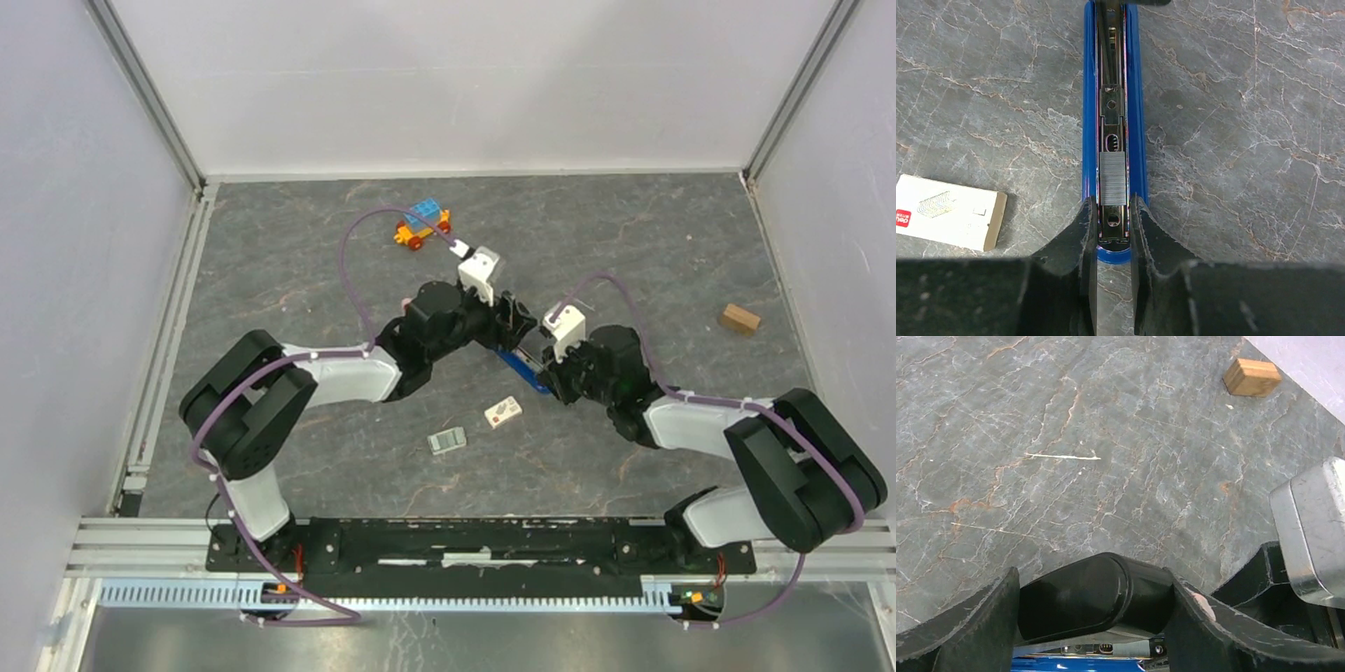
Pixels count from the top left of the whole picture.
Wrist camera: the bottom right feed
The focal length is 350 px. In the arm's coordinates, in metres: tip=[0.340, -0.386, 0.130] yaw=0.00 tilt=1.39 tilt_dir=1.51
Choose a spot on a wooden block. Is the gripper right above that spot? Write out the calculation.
Wooden block: pixel (1251, 377)
Where the gripper would land: (1091, 576)
Gap right in the picture ≈ 0.219 m
Gap up in the picture ≈ 0.302 m
Picture right, in the arm's axes = (cos(yaw), sin(yaw)) = (cos(0.00), sin(0.00)) = (1.000, 0.000)
Picture up, in the arm's axes = (-sin(yaw), cos(yaw)) = (0.000, 1.000)
Move = gap right × picture right + gap up × picture up = 0.219 × (1.000, 0.000) + 0.302 × (0.000, 1.000) = (0.219, 0.302) m
New position = tip + move = (0.340, -0.386) + (0.219, 0.302) = (0.559, -0.084) m
Distance to move = √(0.219² + 0.302²) = 0.373 m
Lined up (within 0.02 m)? 0.373 ≥ 0.02, so no
